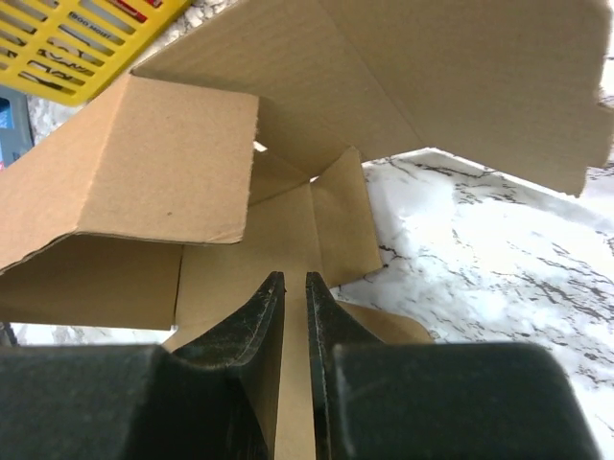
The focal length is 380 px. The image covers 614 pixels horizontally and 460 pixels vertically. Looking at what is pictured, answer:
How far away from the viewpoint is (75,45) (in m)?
0.292

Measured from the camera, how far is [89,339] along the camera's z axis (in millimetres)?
273

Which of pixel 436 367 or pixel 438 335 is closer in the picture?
pixel 436 367

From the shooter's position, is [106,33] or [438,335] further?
[106,33]

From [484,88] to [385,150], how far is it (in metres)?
0.071

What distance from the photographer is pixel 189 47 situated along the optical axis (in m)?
0.107

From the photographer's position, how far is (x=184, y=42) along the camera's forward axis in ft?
0.345

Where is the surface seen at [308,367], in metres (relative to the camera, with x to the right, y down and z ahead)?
(-0.001, 0.063, 0.175)

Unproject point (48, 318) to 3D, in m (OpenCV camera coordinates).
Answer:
(-0.119, 0.040, 0.170)

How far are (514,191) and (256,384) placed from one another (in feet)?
0.406

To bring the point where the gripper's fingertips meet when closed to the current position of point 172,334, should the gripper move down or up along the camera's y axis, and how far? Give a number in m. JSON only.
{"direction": "down", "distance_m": 0.043}

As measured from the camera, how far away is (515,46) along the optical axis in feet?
0.269

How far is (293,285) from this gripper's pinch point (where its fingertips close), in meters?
0.039

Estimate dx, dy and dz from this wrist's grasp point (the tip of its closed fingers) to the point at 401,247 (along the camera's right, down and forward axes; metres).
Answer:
(0.046, -0.013, 0.016)

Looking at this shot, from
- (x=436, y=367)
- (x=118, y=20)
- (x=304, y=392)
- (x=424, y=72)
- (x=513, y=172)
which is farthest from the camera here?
(x=118, y=20)

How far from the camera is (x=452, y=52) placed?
3.67 inches

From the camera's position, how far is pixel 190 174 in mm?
103

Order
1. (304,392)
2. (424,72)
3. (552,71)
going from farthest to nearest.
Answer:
(304,392)
(424,72)
(552,71)

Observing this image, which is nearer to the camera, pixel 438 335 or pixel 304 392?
pixel 438 335

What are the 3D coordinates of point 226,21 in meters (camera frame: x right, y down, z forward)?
(-0.022, -0.056, 0.099)

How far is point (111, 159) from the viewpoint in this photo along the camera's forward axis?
100 mm

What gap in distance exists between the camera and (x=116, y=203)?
95 mm

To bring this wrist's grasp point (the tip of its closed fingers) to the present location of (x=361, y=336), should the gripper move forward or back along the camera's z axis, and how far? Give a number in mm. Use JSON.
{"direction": "back", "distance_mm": 64}

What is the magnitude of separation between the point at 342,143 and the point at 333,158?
14mm

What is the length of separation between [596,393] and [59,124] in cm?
47.0

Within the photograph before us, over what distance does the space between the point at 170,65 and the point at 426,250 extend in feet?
0.387

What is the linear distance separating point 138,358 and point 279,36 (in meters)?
0.096
